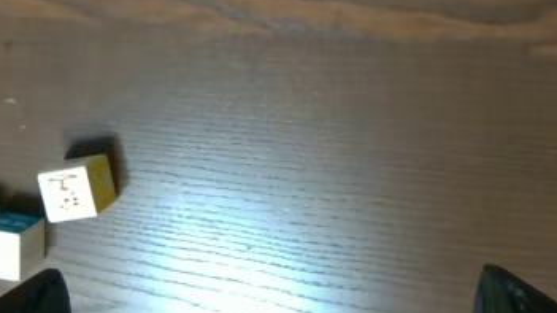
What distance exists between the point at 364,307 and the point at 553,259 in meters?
0.11

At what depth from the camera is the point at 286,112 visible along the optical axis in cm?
29.6

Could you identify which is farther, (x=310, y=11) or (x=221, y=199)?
(x=221, y=199)

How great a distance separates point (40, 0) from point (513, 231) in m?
0.31

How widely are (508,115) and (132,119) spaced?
0.704 ft

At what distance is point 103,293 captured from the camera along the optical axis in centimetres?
33.6

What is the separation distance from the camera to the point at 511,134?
11.18 inches

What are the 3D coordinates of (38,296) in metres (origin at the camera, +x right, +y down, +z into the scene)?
(-0.039, 0.022, 0.083)

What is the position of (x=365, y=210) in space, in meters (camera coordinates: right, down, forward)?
(0.050, 0.031, 0.303)

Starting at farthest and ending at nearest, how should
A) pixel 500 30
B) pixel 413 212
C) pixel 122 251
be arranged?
pixel 122 251, pixel 413 212, pixel 500 30

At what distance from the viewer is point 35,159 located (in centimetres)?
32.1

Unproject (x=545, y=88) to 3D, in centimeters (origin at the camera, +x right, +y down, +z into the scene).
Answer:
(14.2, -3.7, 27.7)

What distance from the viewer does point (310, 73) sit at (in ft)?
0.95

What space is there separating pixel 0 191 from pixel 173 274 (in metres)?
0.12

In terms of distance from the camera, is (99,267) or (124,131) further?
(99,267)

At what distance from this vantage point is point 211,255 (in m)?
0.32

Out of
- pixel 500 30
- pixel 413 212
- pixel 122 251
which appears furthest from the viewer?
pixel 122 251

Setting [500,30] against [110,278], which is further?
[110,278]

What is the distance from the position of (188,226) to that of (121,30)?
4.89 inches

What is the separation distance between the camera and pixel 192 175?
311 mm

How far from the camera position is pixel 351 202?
30.3 centimetres

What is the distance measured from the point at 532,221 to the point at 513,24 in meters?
0.11

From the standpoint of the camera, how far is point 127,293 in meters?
0.33
